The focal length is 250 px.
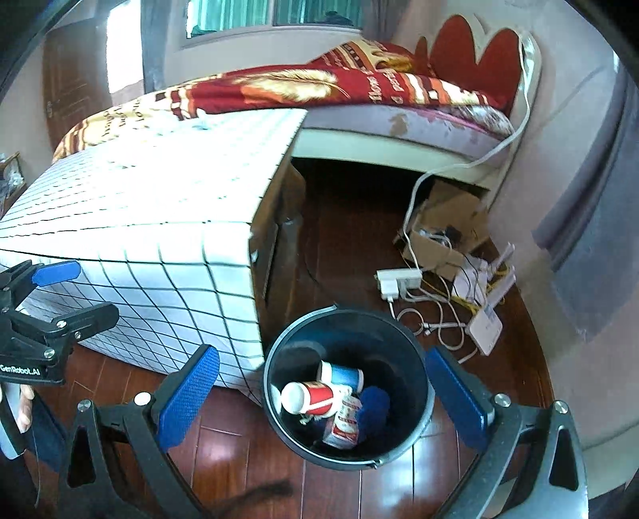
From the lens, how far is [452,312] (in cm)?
66.1

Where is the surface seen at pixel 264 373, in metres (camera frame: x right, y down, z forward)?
(-0.075, 0.129, 0.298)

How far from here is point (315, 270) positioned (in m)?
0.750

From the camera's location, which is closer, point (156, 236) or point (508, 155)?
point (156, 236)

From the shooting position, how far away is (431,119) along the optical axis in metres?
0.563

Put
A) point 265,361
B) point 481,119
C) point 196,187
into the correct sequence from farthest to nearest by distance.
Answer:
point 481,119, point 265,361, point 196,187

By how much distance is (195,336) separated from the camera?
282 mm

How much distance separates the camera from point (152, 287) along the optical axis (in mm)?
210

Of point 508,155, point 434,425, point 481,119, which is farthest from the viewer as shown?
point 508,155

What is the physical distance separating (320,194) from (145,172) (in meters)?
0.820

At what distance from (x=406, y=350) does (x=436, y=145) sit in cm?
63.4

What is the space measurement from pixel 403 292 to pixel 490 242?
518 millimetres

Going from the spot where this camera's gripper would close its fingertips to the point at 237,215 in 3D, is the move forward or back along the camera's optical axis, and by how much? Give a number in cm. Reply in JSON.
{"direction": "forward", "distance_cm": 5.8}

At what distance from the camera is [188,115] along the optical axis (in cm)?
52.2

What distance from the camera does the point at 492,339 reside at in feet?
1.901

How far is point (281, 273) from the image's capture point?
628mm

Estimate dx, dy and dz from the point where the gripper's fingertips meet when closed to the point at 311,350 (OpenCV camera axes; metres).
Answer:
(-0.021, 0.105, 0.314)

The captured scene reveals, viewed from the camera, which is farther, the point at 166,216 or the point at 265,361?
the point at 265,361

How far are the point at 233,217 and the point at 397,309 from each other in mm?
573

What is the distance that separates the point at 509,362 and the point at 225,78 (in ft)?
4.055

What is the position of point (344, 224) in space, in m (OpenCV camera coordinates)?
(0.084, -0.189, 0.902)

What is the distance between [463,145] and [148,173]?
0.833 m

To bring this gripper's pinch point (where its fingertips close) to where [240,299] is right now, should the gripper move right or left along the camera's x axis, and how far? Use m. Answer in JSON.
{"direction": "left", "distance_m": 0.079}

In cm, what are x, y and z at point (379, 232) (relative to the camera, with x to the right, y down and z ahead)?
(21.2, -16.0, 88.4)

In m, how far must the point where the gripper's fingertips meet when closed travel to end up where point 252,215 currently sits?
0.119

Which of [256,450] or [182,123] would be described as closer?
[256,450]

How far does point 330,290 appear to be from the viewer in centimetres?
70.3
